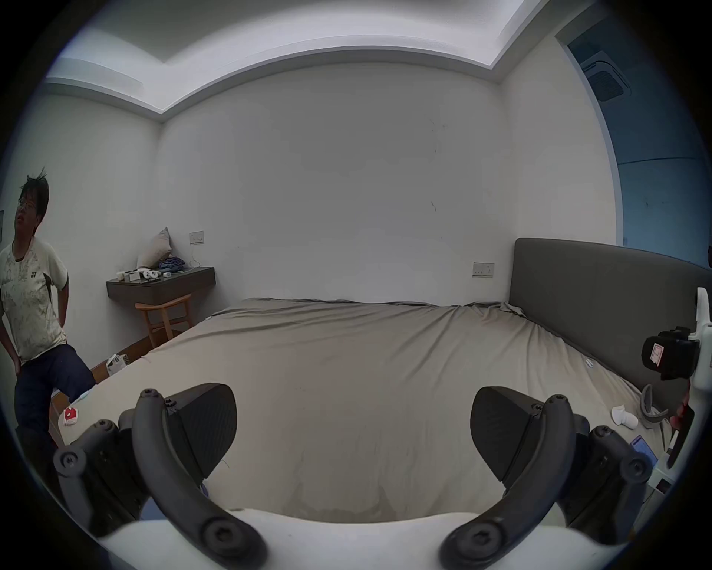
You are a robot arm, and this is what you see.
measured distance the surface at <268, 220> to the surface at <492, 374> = 149cm
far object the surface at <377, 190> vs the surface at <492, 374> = the surface at <377, 190>
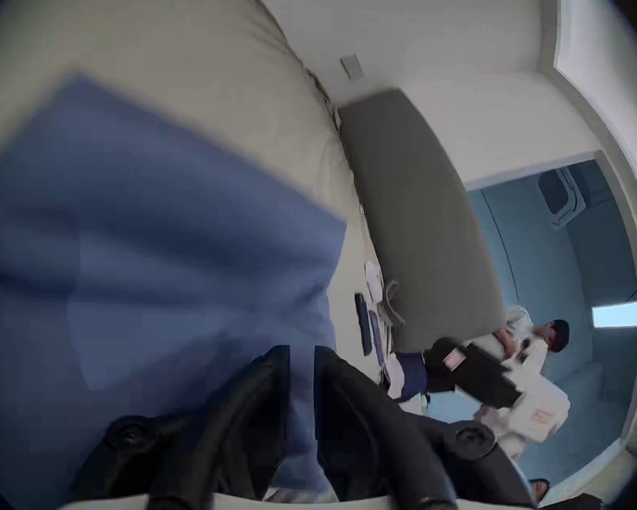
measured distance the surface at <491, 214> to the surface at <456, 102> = 398cm
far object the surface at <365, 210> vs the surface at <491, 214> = the surface at <491, 214>
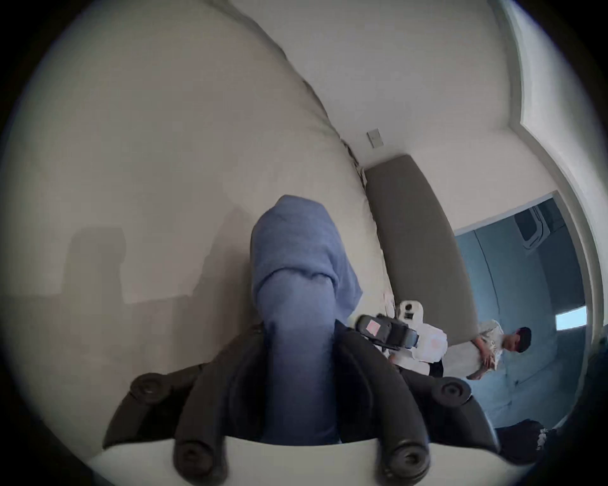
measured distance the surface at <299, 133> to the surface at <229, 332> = 45cm
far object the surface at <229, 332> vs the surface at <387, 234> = the surface at <387, 234>
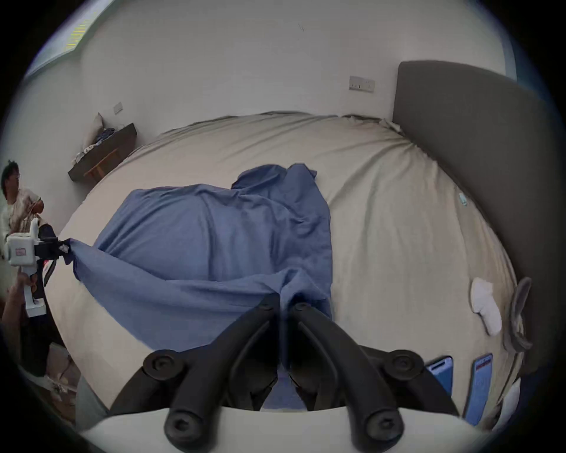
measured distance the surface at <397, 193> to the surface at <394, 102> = 99cm
